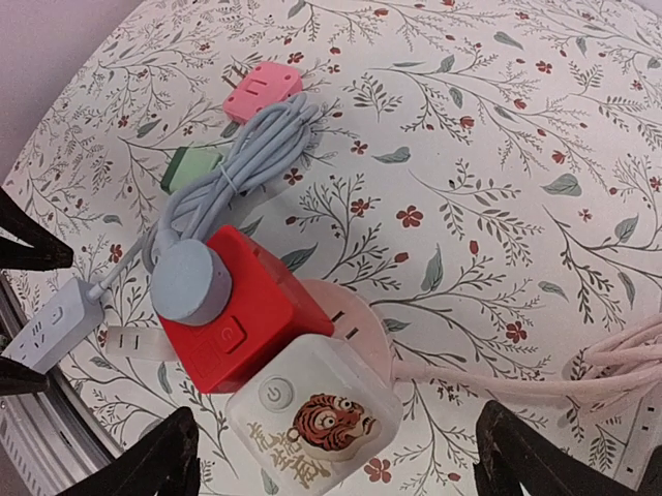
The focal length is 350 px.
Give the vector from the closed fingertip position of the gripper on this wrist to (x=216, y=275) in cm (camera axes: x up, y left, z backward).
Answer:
(4.1, 4.8, -4.4)

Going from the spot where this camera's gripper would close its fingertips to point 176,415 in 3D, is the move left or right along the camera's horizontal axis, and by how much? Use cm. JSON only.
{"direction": "left", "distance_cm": 4.4}

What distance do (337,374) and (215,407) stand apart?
0.141 metres

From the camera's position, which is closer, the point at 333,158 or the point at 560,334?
the point at 560,334

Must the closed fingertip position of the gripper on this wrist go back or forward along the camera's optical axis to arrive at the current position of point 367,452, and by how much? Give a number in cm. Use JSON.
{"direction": "forward", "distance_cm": 2.3}

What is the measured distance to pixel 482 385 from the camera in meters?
0.193

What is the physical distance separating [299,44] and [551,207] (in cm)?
27.4

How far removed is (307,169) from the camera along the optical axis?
26.4cm

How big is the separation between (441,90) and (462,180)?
86 mm

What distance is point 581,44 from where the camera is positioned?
25.4 cm

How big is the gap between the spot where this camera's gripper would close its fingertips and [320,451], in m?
0.037

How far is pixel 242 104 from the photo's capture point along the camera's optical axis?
27.9 cm

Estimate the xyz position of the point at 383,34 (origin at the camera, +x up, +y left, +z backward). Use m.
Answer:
(0.204, -0.049, -0.297)

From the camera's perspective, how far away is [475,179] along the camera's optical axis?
23.5 cm

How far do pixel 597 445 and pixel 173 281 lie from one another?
0.889 feet

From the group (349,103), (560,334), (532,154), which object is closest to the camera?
(560,334)

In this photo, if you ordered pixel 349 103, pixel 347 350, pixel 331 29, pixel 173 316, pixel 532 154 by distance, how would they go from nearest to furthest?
pixel 173 316
pixel 347 350
pixel 532 154
pixel 349 103
pixel 331 29

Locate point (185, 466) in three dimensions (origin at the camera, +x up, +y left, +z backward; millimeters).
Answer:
(-64, 42, -82)

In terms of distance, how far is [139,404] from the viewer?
0.233m

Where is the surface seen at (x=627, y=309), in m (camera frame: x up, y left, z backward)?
(-0.044, -0.206, -0.184)

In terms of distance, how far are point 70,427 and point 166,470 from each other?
0.931ft

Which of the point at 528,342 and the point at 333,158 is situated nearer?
the point at 528,342

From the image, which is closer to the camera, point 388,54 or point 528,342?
point 528,342

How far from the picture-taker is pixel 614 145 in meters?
0.219

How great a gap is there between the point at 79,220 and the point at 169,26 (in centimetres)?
29.1

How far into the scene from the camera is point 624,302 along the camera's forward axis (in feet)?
0.609

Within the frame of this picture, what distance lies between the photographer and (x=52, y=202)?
32.8cm
